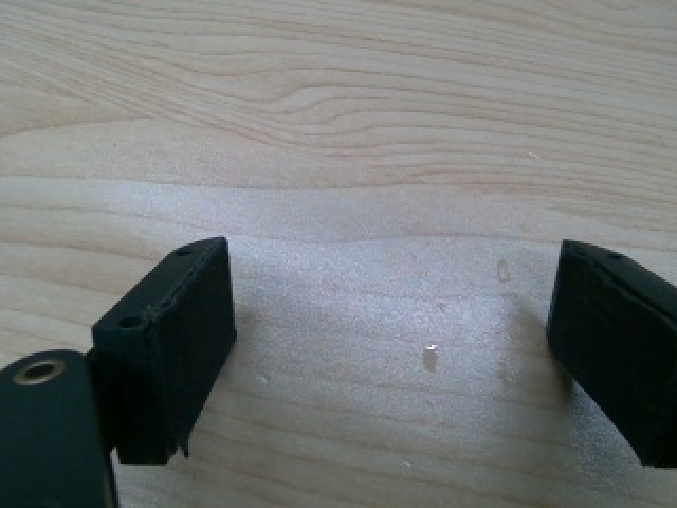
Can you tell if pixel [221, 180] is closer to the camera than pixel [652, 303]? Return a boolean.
False
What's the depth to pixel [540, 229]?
Around 0.115 m.
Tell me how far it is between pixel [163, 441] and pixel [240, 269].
That's roughly 0.051 m.
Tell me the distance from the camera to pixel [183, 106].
Around 0.137 m.
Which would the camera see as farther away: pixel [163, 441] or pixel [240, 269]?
It's pixel [240, 269].
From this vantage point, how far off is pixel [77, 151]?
0.130 m or so.
